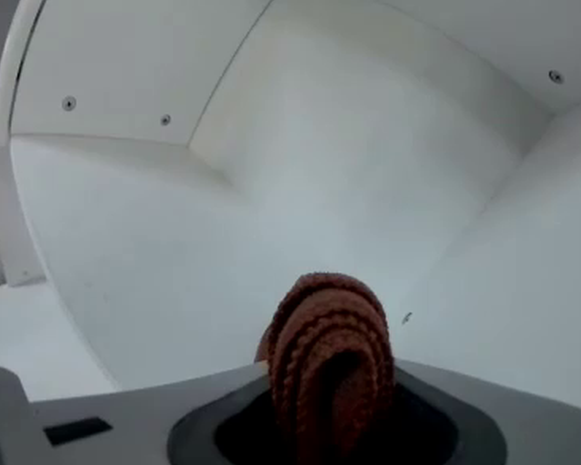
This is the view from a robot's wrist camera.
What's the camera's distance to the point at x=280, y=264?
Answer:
265 millimetres
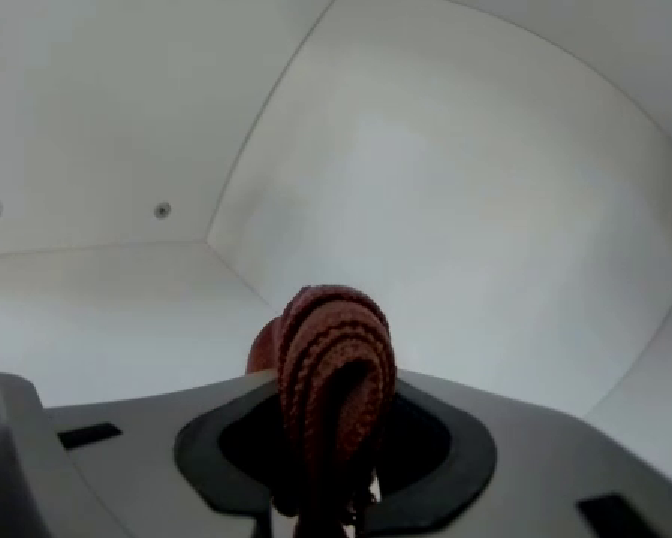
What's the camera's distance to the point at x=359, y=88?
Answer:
144 millimetres
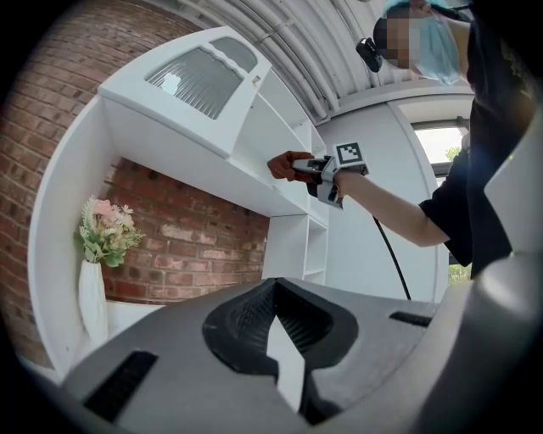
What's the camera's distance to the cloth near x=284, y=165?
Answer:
357 millimetres
